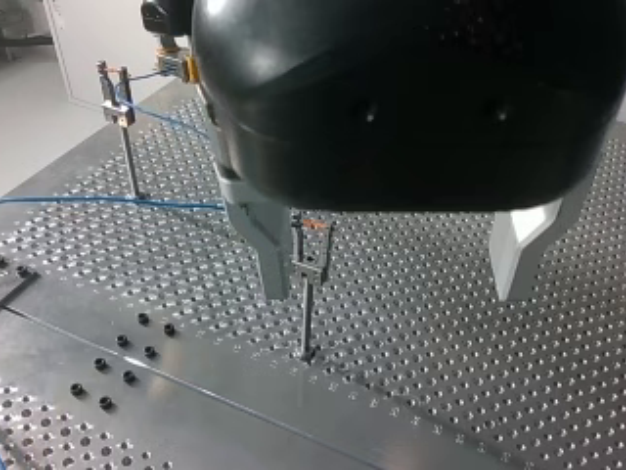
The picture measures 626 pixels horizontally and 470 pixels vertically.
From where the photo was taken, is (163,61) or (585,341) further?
(163,61)

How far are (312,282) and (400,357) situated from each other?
13.8 cm

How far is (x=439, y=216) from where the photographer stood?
73.7cm

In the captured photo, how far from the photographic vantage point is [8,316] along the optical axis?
1.924ft

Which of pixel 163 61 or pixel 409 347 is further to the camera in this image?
pixel 163 61

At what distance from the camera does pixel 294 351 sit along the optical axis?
0.569 meters

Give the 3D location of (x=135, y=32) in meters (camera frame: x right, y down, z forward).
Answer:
(-0.545, -0.626, 1.898)

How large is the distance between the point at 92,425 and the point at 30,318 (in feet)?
0.473

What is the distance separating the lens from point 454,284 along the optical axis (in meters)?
0.648

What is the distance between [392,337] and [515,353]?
12.3cm

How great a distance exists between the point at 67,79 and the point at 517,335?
2.002 m

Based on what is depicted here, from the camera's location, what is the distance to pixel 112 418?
50.8 centimetres

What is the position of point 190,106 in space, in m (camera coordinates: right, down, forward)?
(-0.181, -0.190, 0.903)

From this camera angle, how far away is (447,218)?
735 mm

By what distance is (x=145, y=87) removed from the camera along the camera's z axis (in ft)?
6.624

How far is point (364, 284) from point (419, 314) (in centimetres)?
6.8

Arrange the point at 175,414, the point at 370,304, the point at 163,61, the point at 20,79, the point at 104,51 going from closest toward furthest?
the point at 175,414 → the point at 370,304 → the point at 163,61 → the point at 104,51 → the point at 20,79

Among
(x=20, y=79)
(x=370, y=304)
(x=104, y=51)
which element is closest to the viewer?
(x=370, y=304)

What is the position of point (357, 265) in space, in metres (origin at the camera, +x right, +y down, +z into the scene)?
(0.049, 0.034, 0.663)

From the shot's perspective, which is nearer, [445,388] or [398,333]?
[445,388]

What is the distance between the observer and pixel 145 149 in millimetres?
811

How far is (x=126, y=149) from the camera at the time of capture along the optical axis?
68.8cm

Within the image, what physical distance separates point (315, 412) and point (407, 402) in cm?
8.4
